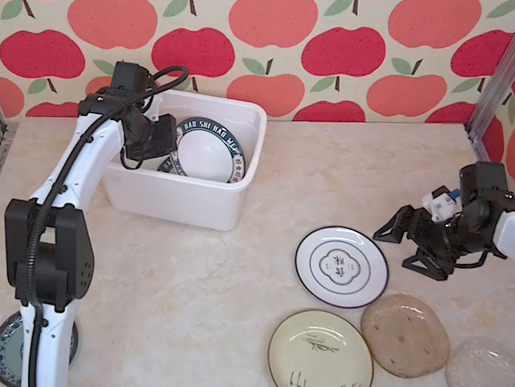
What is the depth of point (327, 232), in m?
1.02
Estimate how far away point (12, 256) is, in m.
0.60
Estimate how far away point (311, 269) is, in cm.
97.9
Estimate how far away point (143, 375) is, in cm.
85.4
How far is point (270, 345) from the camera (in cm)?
85.8
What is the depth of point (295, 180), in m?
1.13
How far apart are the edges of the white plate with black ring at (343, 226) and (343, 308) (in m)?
0.18
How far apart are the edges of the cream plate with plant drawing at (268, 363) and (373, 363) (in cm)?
17.6
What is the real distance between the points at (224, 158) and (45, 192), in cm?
51.4
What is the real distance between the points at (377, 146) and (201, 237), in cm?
48.7
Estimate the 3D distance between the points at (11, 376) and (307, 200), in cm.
66.9
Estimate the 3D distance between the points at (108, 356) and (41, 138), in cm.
57.2
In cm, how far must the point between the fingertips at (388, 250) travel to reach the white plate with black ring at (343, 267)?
11.9
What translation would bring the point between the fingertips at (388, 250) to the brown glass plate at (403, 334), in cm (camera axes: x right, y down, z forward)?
3.2, 15.4, 1.8
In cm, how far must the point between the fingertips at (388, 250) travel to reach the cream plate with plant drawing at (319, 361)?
22.8
